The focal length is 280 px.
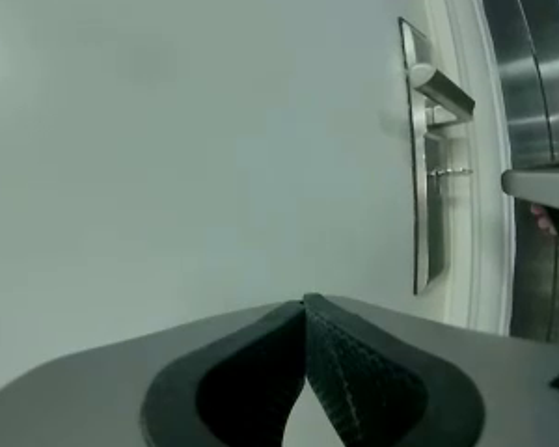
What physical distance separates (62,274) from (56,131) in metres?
0.067

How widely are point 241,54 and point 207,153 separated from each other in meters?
0.071

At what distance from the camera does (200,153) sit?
0.499ft

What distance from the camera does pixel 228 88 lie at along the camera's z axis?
0.517 feet

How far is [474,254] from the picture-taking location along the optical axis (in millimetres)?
325

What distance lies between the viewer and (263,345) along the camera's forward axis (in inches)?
3.49

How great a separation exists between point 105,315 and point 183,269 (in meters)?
0.046

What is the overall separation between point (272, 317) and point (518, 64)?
2.600ft

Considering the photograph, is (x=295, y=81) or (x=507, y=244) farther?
(x=507, y=244)

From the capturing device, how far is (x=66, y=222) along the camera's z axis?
11.7cm

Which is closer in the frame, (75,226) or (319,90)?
(75,226)

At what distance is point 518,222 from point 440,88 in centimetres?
50.5

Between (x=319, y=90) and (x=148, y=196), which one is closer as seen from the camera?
(x=148, y=196)

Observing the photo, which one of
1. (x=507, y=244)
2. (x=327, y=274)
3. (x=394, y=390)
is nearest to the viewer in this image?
(x=394, y=390)

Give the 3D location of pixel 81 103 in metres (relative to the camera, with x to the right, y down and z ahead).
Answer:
(-0.098, -0.054, 0.114)

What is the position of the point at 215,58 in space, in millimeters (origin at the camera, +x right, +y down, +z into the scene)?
(-41, -99, 150)

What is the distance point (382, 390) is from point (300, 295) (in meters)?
0.126

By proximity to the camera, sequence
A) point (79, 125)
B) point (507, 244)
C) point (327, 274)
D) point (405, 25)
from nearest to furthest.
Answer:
1. point (79, 125)
2. point (327, 274)
3. point (405, 25)
4. point (507, 244)

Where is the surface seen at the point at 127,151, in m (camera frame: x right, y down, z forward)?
(-0.077, -0.034, 0.130)

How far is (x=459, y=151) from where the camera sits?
1.035 ft

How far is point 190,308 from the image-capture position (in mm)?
155

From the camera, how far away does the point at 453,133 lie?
1.035ft

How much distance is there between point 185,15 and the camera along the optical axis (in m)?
0.135
